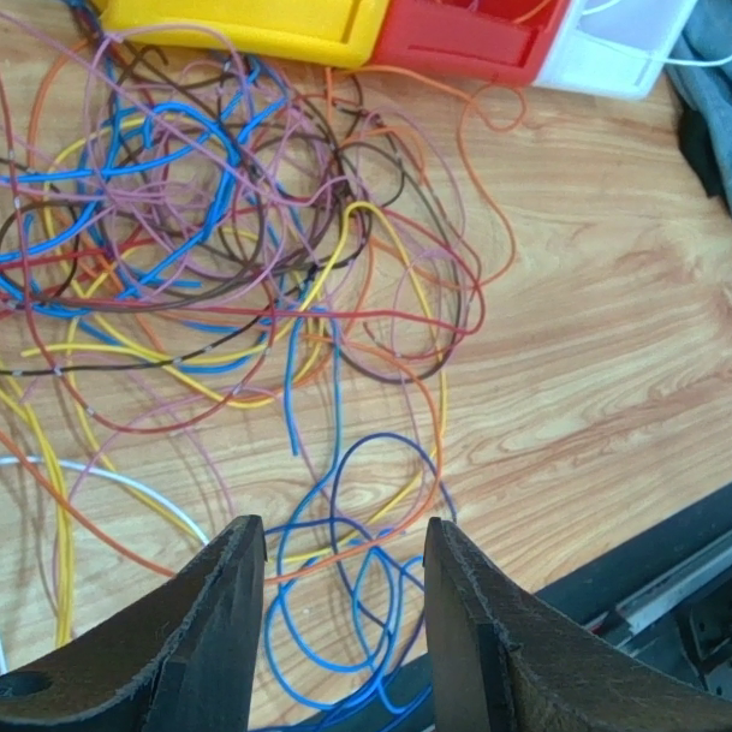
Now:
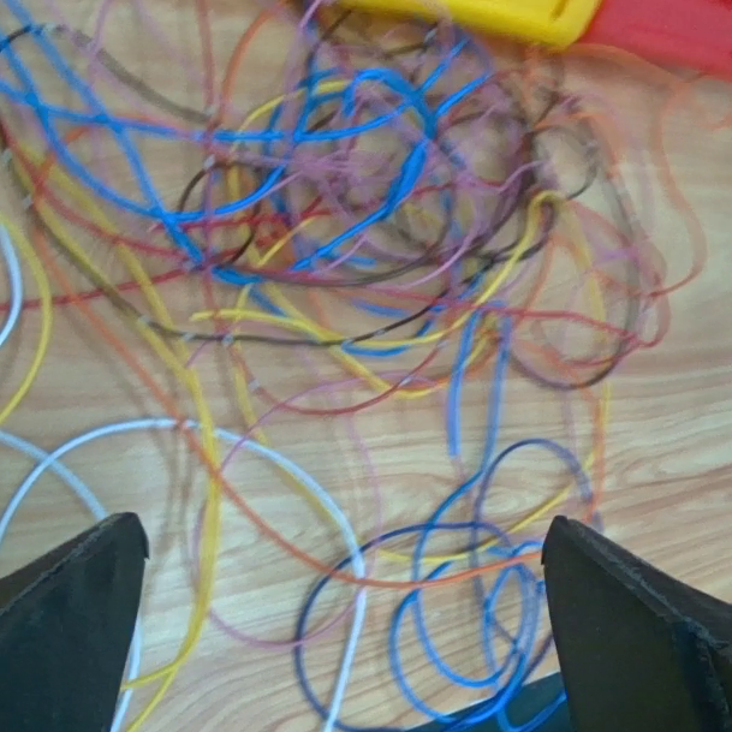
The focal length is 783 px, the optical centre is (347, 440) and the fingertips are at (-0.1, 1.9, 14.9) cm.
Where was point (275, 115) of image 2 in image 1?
[84, 154]
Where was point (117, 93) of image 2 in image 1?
out of view
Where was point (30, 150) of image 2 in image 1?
out of view
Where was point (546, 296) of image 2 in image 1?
[373, 298]
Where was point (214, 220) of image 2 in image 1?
[30, 259]
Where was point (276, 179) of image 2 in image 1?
[90, 215]
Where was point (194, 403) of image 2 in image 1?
[34, 438]
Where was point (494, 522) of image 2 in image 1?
[351, 516]
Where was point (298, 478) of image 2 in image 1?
[150, 499]
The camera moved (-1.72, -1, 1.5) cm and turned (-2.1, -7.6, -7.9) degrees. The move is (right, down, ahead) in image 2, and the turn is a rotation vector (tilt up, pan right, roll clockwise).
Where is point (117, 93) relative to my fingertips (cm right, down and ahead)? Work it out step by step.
Match in image 1: out of view, so can't triangulate
Estimated depth ≈ 24.2 cm
Right of the camera = (x - centre x) × depth / focal length = (117 - 347) × 24.2 / 783 = -7.1 cm
Down from the camera = (y - centre y) × depth / focal length = (93 - 440) × 24.2 / 783 = -10.7 cm
Offset = (right, down, depth) - fingertips = (-7.1, -10.7, 24.2) - (-0.1, 1.9, 14.9) = (-7.0, -12.6, 9.3) cm
Between the fingers? no
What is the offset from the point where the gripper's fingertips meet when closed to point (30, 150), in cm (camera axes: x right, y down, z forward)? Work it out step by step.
Match in image 1: out of view, so can't triangulate
Estimated depth ≈ 22.7 cm
Right of the camera = (x - centre x) × depth / focal length = (30 - 347) × 22.7 / 783 = -9.2 cm
Down from the camera = (y - centre y) × depth / focal length = (150 - 440) × 22.7 / 783 = -8.4 cm
Offset = (right, down, depth) - fingertips = (-9.2, -8.4, 22.7) - (-0.1, 1.9, 14.9) = (-9.1, -10.3, 7.8) cm
Between the fingers? no
